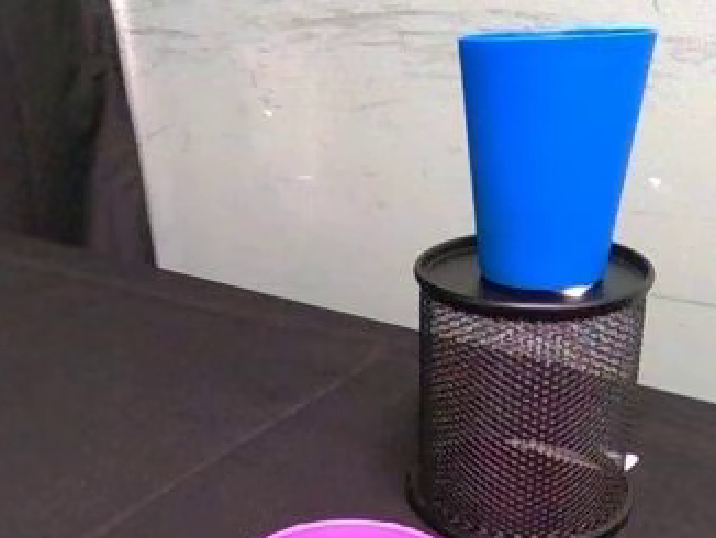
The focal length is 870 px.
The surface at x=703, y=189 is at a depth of 0.677 m.
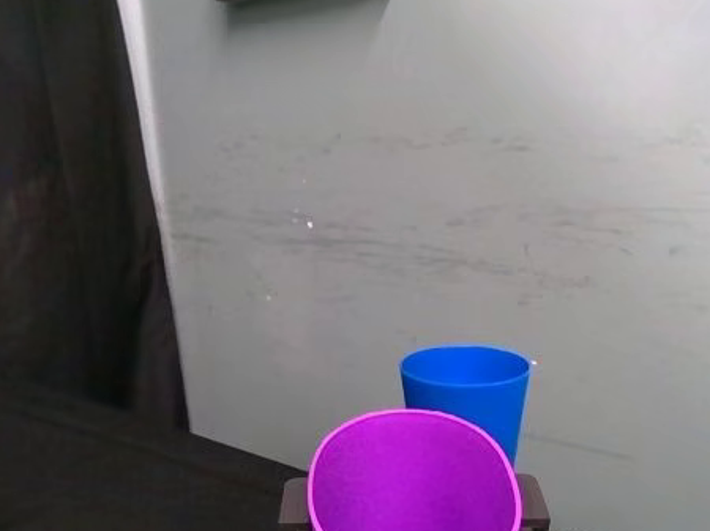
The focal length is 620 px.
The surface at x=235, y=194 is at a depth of 0.938 m.
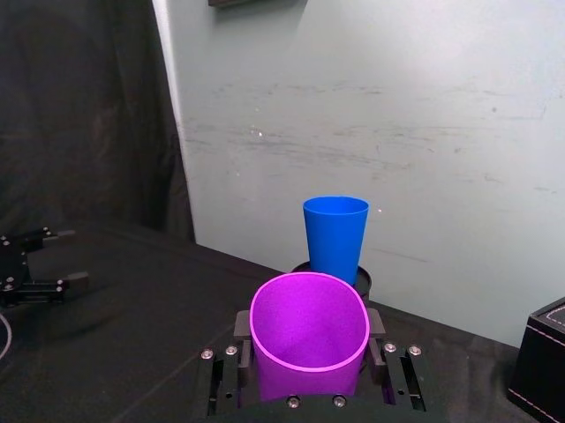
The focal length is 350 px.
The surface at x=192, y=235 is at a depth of 1.158 m.
